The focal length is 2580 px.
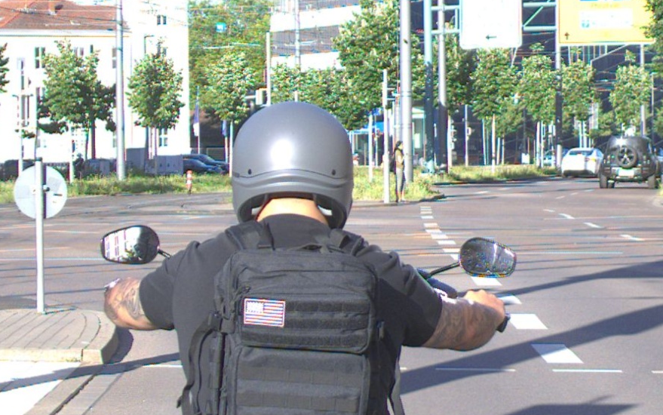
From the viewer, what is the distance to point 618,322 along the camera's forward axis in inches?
833

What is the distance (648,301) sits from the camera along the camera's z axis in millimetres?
23863

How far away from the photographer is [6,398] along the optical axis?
14979mm

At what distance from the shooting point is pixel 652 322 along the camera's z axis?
21058 mm

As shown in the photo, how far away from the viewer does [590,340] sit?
19.6 metres
